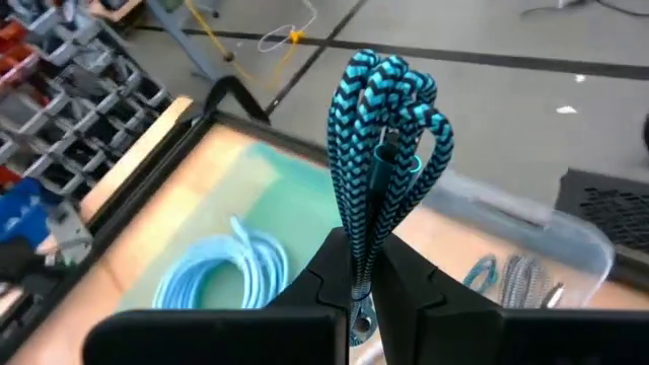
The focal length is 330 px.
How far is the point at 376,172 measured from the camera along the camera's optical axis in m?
0.081

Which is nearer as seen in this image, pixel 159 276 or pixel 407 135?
pixel 407 135

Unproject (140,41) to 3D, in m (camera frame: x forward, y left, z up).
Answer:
(3.917, 2.228, 1.724)

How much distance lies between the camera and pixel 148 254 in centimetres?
48.3

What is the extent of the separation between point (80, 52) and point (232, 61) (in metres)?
1.178

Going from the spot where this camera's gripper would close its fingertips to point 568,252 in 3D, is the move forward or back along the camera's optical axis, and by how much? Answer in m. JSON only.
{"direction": "forward", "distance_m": 0.154}

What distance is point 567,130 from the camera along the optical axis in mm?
1304

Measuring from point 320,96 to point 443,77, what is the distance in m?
0.713

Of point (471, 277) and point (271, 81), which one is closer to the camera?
point (471, 277)

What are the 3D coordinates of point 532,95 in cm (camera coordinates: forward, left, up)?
(145.5, -92.4, 39.6)

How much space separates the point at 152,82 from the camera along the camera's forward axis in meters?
2.054

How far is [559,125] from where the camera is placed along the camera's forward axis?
133.1cm

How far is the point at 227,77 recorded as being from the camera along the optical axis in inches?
23.88

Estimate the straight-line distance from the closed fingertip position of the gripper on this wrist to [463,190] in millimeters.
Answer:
219

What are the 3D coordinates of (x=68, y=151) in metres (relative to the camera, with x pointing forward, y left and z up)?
(1.794, 1.418, 0.182)

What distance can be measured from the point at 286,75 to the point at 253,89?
269 millimetres

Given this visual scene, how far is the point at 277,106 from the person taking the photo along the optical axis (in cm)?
213.9

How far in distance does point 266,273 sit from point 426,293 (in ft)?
1.069

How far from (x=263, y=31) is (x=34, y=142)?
1822 mm

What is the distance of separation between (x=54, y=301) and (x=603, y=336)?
663mm

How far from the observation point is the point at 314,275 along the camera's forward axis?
71 millimetres

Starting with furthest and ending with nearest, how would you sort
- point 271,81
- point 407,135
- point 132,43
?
1. point 132,43
2. point 271,81
3. point 407,135

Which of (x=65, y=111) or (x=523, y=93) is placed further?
(x=65, y=111)

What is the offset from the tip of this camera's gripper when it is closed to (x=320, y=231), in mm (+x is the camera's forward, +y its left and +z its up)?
(276, 16, -37)

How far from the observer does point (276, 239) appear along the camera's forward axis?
397 millimetres

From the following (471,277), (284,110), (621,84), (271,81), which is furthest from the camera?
(271,81)

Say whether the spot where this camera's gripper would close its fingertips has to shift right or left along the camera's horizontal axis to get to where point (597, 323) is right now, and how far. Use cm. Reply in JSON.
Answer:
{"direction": "right", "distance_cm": 1.9}
